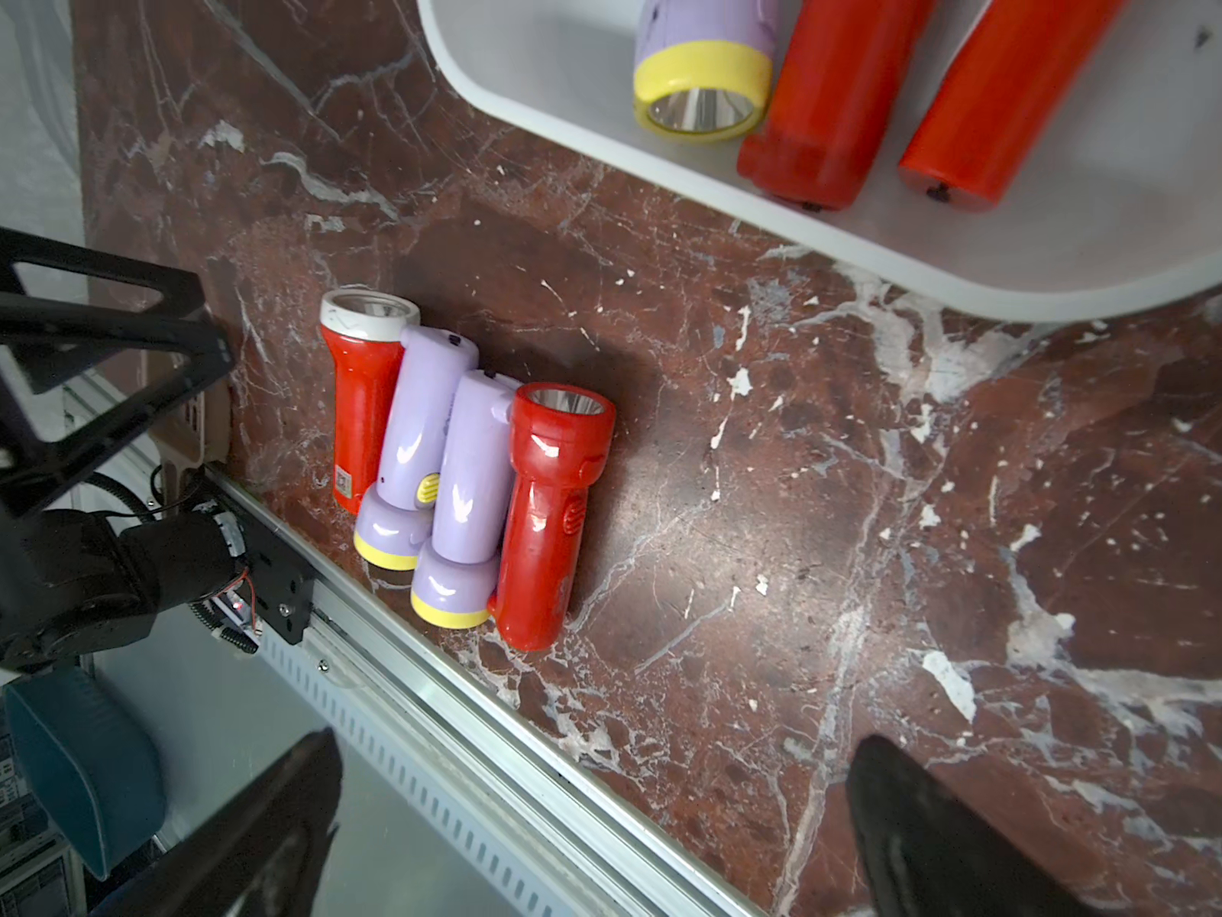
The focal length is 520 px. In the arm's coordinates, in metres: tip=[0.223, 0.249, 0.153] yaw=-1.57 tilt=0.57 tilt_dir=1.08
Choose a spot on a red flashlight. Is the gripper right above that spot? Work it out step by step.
Red flashlight: pixel (563, 418)
Spot straight below the gripper: (760, 522)
Offset right in the image ~ -0.071 m
Offset up in the image ~ 0.042 m
Image right, in the arm's axes = (cos(yaw), sin(yaw)) = (cos(-1.57), sin(-1.57)) = (0.001, -1.000)
Image up, in the arm's axes = (-sin(yaw), cos(yaw)) = (1.000, 0.001)
Move = offset right * image right + offset up * image up = -0.071 * (0.001, -1.000) + 0.042 * (1.000, 0.001) = (0.042, 0.071) m
Target = tip + move = (0.223, 0.249) + (0.042, 0.071) = (0.265, 0.320) m
Distance to move = sqrt(0.042**2 + 0.071**2) = 0.082 m
Lined up (within 0.02 m)? 0.082 >= 0.02, so no
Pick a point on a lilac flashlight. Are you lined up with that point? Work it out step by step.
Lilac flashlight: pixel (395, 513)
Spot straight below the gripper: (760, 522)
Offset right in the image ~ -0.178 m
Offset up in the image ~ -0.014 m
Image right, in the arm's axes = (cos(yaw), sin(yaw)) = (cos(-1.57), sin(-1.57)) = (0.001, -1.000)
Image up, in the arm's axes = (-sin(yaw), cos(yaw)) = (1.000, 0.001)
Move = offset right * image right + offset up * image up = -0.178 * (0.001, -1.000) + (-0.014) * (1.000, 0.001) = (-0.014, 0.178) m
Target = tip + move = (0.223, 0.249) + (-0.014, 0.178) = (0.209, 0.427) m
Distance to move = sqrt((-0.014)**2 + 0.178**2) = 0.179 m
Lined up (within 0.02 m)? 0.179 >= 0.02, so no
